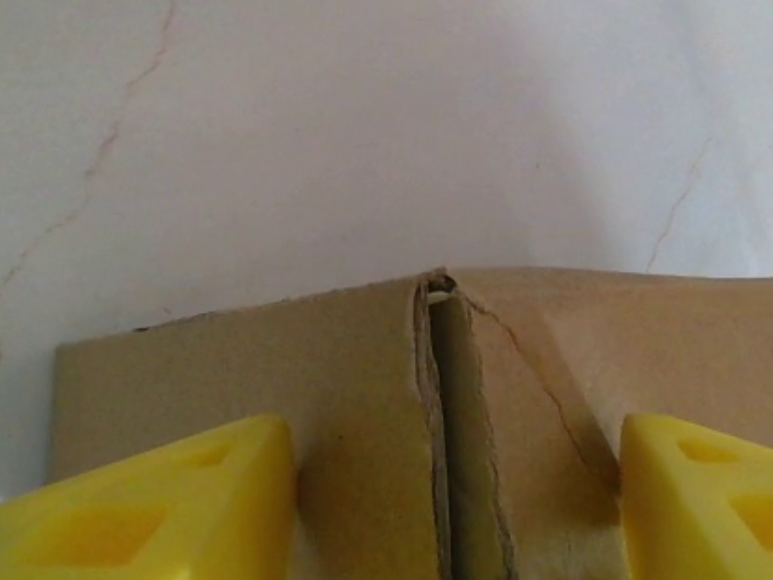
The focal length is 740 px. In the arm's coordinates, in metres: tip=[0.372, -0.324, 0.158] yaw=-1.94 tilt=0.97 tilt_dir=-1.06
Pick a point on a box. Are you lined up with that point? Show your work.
Box: pixel (738, 353)
Where the gripper would land, going straight down: (453, 454)
Error right in the picture: about 0.048 m
Error up in the picture: about 0.012 m
Picture right, in the arm's axes = (cos(yaw), sin(yaw)) = (cos(-1.94), sin(-1.94)) = (-0.361, -0.933)
Picture up, in the arm's axes = (-sin(yaw), cos(yaw)) = (0.933, -0.361)
Move = error right * picture right + error up * picture up = 0.048 * (-0.361, -0.933) + 0.012 * (0.933, -0.361) = (-0.006, -0.049) m
Target = tip + move = (0.372, -0.324) + (-0.006, -0.049) = (0.366, -0.373) m
Distance to move = sqrt((-0.006)^2 + (-0.049)^2) = 0.049 m
Lined up (within 0.02 m)? 0.049 >= 0.02, so no
